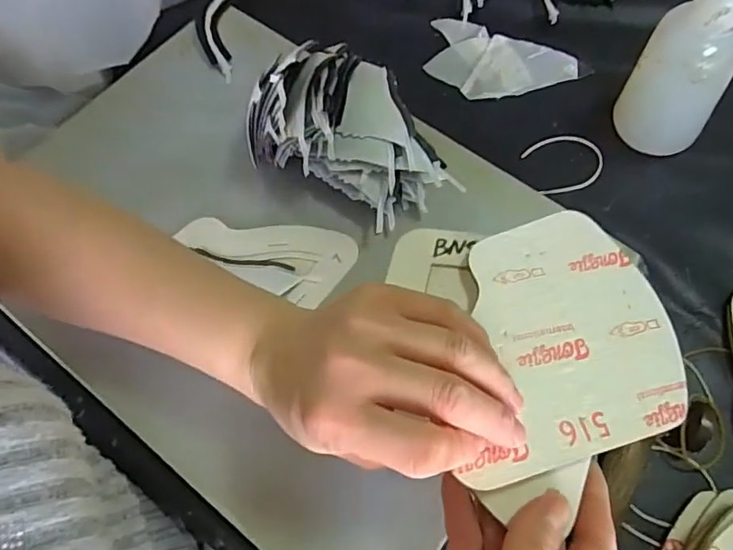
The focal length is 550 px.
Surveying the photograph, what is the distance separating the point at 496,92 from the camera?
441 mm

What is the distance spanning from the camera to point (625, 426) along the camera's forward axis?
0.802 feet

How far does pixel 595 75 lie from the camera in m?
0.440

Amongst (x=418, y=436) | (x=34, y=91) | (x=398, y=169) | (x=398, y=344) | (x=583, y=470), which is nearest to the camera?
(x=418, y=436)

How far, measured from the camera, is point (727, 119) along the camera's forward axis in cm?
40.5

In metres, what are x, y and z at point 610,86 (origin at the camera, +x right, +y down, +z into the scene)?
(0.200, -0.153, 0.431)

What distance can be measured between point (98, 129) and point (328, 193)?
197 millimetres

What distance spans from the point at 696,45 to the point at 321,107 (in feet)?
0.770

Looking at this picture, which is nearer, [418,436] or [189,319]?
[418,436]

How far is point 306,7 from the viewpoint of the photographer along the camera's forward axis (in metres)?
0.502

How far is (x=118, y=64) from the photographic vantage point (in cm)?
45.3

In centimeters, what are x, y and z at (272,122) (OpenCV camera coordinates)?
(-5.6, -9.4, 35.0)

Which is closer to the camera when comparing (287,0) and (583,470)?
(583,470)

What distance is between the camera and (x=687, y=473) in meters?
0.314

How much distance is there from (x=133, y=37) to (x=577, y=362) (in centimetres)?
40.3

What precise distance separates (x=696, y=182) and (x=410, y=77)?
0.795ft

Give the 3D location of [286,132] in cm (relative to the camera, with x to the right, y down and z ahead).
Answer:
(-4.6, -8.6, 34.3)

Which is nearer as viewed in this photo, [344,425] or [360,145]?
[344,425]

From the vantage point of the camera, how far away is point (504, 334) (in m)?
0.266

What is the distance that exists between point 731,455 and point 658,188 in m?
0.192

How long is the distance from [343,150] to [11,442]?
0.782 ft

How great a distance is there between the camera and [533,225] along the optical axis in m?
0.302

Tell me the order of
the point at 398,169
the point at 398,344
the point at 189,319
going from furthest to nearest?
the point at 398,169, the point at 189,319, the point at 398,344
